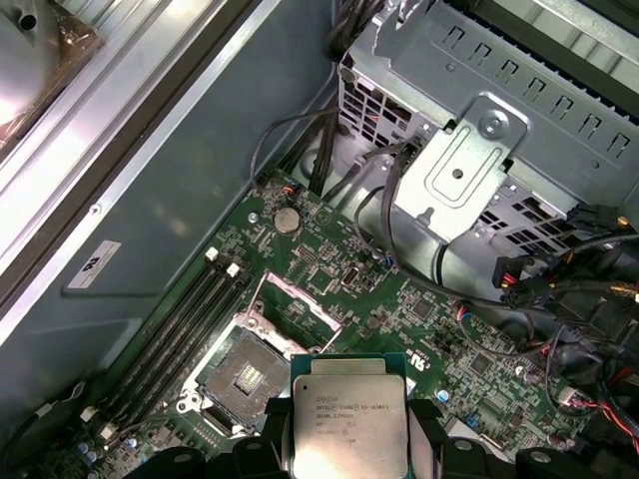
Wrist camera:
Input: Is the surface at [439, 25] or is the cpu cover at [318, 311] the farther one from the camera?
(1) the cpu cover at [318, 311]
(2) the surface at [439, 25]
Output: 1
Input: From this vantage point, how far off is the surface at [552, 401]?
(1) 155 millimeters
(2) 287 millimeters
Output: 2
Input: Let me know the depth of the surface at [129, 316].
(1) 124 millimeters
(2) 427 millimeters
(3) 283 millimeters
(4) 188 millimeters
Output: 3
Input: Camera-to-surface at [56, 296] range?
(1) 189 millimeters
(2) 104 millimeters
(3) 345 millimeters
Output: 1
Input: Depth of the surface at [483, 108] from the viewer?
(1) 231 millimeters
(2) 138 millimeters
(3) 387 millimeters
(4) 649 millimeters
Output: 1
